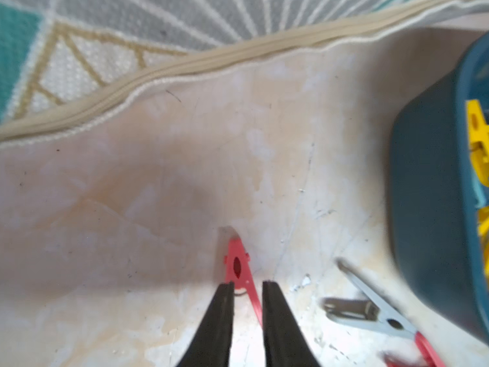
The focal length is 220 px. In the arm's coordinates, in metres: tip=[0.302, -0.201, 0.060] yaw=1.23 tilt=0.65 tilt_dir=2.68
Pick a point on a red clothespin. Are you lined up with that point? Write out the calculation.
Red clothespin: pixel (237, 258)
Where the gripper would land if it went straight down: (239, 267)
Offset right in the picture ≈ -0.001 m
Offset up in the picture ≈ 0.004 m
Picture right, in the arm's axes = (cos(yaw), sin(yaw)) = (cos(1.23), sin(1.23)) = (0.334, 0.942)
Picture up, in the arm's axes = (-sin(yaw), cos(yaw)) = (-0.942, 0.334)
Move = offset right × picture right + offset up × picture up = -0.001 × (0.334, 0.942) + 0.004 × (-0.942, 0.334) = (-0.004, 0.000) m
Target = tip + move = (0.302, -0.201) + (-0.004, 0.000) = (0.298, -0.201) m
Distance to move = √((-0.004)² + 0.000²) = 0.004 m
Lined up (within 0.02 m)? 0.004 < 0.02, so yes
